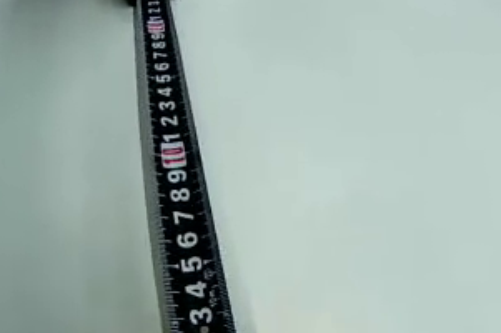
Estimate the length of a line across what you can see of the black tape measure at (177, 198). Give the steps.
True span ≈ 2.5 cm
Edge pixels: (148, 205), (207, 193)
Span in pixels = √((207 - 148)² + (205 - 193)²) = 60 px
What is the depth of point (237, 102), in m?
0.183
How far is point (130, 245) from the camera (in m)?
0.150
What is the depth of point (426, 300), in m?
0.130
